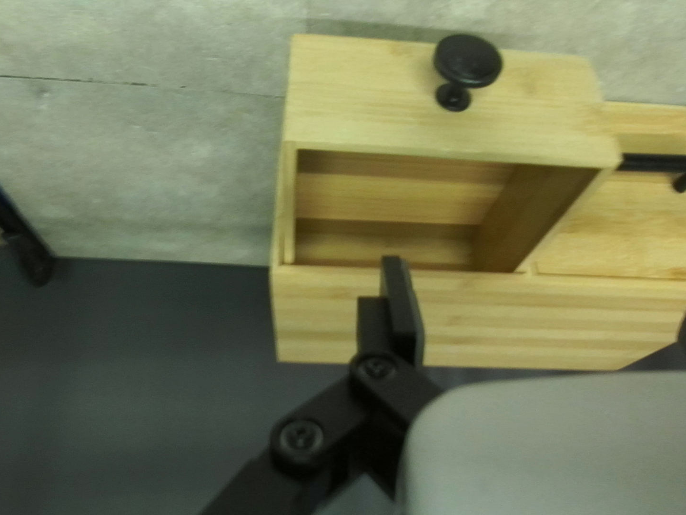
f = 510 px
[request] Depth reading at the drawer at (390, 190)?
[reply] approximately 365 mm
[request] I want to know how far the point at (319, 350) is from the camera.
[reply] approximately 458 mm
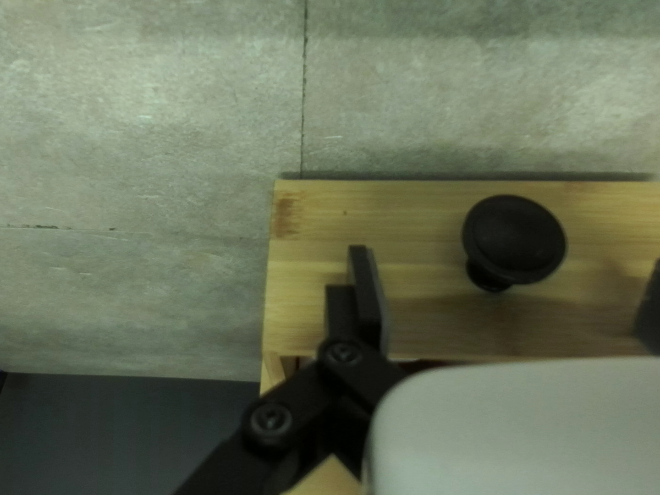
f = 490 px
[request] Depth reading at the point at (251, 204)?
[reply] approximately 222 mm
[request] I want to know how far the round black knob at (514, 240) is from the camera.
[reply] approximately 164 mm
